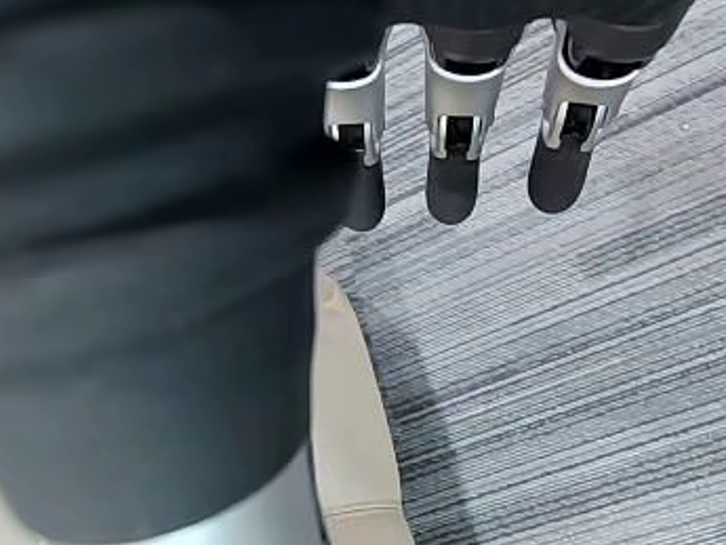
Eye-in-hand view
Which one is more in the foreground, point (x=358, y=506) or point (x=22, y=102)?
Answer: Point (x=22, y=102).
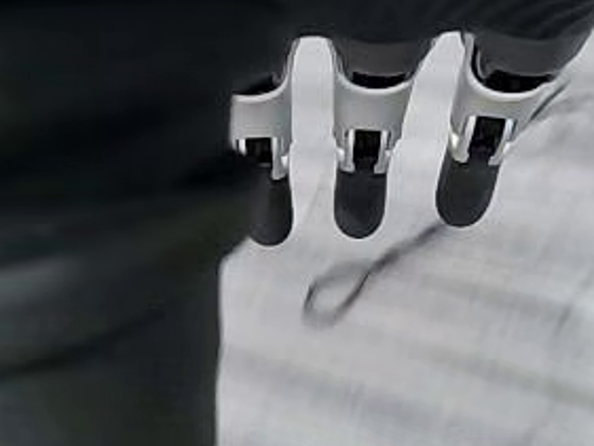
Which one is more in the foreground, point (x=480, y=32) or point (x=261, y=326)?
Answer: Point (x=480, y=32).
